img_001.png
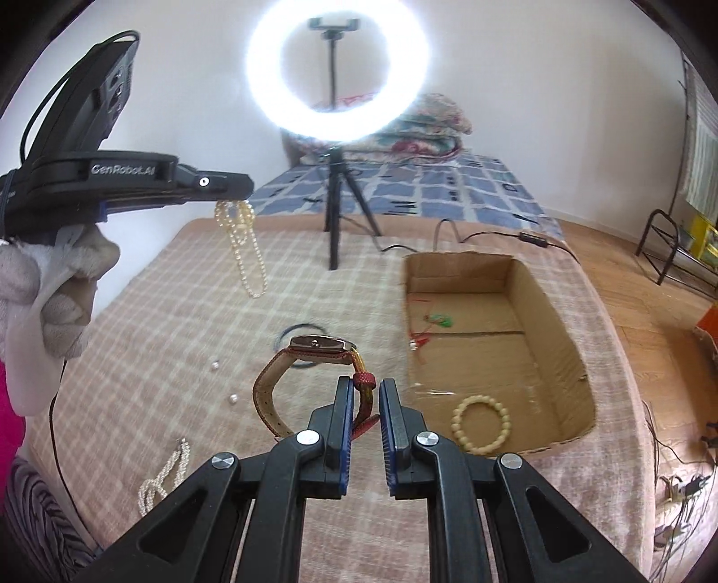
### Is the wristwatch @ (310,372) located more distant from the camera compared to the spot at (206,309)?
no

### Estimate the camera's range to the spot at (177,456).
~8.5 in

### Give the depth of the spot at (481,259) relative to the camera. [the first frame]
~13.5 in

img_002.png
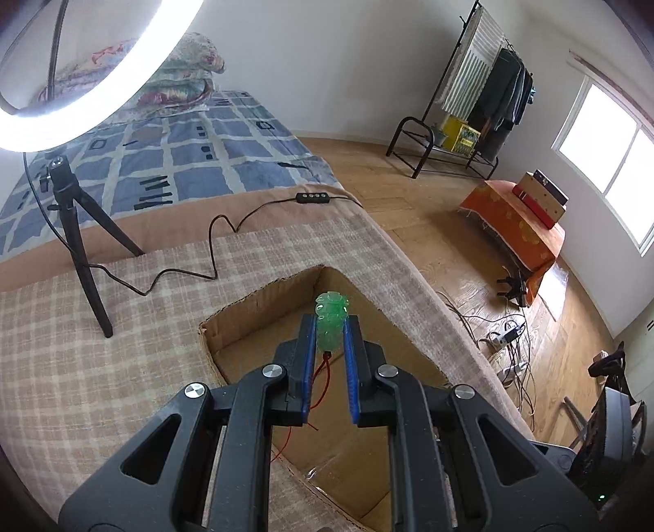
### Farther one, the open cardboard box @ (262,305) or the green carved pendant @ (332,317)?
the open cardboard box

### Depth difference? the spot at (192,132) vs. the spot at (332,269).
~12.7 in

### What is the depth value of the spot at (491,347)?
~31.0 in

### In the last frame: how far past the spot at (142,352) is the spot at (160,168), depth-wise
~9.9 in

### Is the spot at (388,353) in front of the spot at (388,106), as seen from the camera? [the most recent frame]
yes

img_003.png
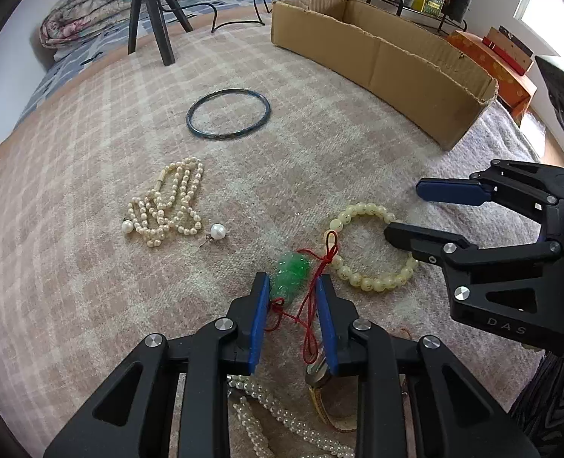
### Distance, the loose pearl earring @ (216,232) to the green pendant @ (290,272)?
~1.8 in

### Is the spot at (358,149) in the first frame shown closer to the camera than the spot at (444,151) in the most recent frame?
no

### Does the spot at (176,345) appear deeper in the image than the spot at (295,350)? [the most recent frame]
no

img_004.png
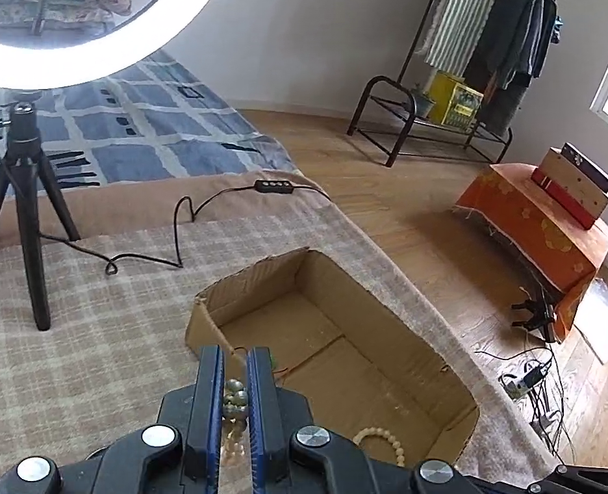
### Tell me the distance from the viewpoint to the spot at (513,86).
~83.2 in

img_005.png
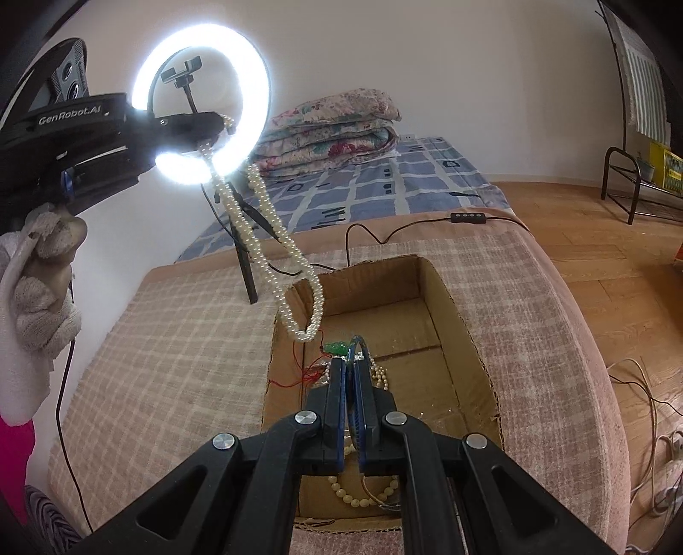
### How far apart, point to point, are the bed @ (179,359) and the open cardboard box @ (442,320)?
~15.3 in

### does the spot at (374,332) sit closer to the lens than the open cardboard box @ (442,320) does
no

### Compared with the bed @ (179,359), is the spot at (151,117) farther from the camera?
no

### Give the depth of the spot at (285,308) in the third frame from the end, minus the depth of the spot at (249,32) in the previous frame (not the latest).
-58.0 in

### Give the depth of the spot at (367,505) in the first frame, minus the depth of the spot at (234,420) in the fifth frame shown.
-2.6 in

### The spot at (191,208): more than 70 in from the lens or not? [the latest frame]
no

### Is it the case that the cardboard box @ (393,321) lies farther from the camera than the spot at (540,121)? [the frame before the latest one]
no

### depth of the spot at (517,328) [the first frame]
~12.4 in

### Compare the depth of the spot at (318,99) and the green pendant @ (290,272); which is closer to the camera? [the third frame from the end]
the green pendant @ (290,272)

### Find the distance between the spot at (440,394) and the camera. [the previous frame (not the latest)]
~15.1 in

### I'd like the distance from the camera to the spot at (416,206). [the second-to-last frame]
~65.9 in

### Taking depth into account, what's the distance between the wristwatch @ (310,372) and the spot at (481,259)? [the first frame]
~10.3 in

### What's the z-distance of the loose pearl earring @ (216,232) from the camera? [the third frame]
~5.0 in

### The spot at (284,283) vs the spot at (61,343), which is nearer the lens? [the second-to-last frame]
the spot at (61,343)

